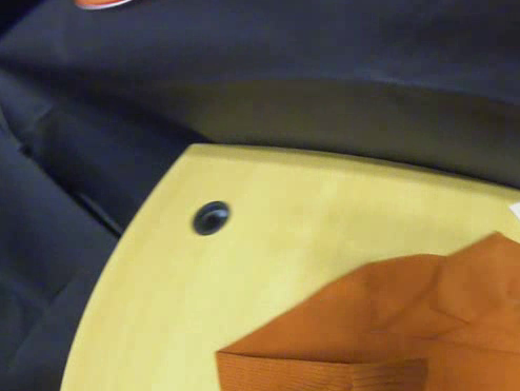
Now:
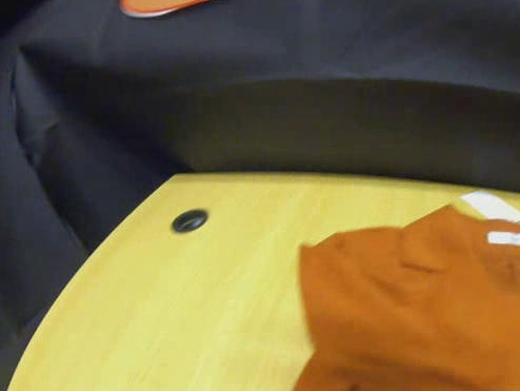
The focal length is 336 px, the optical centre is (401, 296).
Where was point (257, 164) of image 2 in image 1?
[281, 142]
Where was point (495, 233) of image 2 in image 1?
out of view
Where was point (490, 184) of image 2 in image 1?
out of view
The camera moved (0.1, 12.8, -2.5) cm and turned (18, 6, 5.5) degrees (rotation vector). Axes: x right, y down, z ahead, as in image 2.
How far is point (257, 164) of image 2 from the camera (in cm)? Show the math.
Match in image 1: (281, 142)
Lens distortion: too large to triangulate
Estimated depth ~ 40.7 cm
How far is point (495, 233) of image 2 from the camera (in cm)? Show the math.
Match in image 1: out of view, so can't triangulate
Estimated depth ~ 31.2 cm
